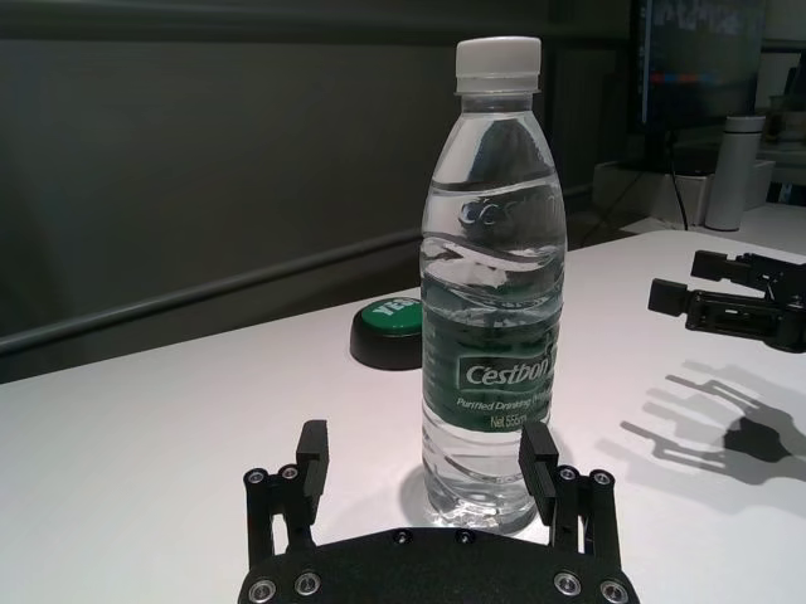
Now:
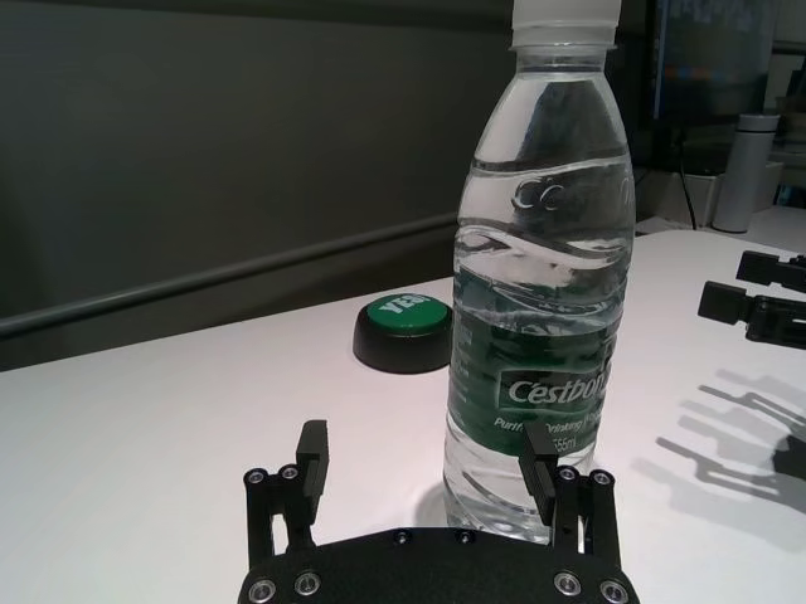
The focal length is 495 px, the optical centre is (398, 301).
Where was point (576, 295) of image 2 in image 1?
[516, 292]
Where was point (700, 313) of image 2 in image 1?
[650, 308]
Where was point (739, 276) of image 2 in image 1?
[693, 273]
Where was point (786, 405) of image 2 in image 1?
[744, 391]
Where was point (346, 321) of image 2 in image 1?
[343, 324]
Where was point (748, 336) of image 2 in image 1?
[687, 326]
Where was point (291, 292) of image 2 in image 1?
[297, 299]
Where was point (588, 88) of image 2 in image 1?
[518, 124]
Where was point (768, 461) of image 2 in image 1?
[720, 439]
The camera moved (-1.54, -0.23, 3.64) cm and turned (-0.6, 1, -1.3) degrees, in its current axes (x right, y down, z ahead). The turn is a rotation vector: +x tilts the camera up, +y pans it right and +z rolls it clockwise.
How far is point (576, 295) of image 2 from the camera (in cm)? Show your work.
Match in image 1: (516, 292)
Lens distortion: small
With the camera's turn undone = (516, 292) rotated by (0.6, -1, 1.3) degrees = (507, 289)
Shift in x = 507 - 576 = -69 px
Pixels from centre = 507 - 398 = 109 px
Depth = (focal length * move right - pixels from centre * move ahead) / shift = (495 * (-1.54) - 109 * 3.64) / (-69) = (-762.3 - 396.76) / (-69) = -1159.06 / (-69) = 16.8 cm
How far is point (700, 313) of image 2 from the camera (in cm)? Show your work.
Match in image 1: (650, 308)
Lens distortion: small
With the camera's turn undone = (650, 308) rotated by (0.6, -1, 1.3) degrees = (639, 308)
Shift in x = 639 - 700 = -61 px
Pixels from centre = 639 - 398 = 241 px
Depth = (focal length * move right - pixels from centre * move ahead) / shift = (495 * (-1.54) - 241 * 3.64) / (-61) = (-762.3 - 877.24) / (-61) = -1639.54 / (-61) = 26.9 cm
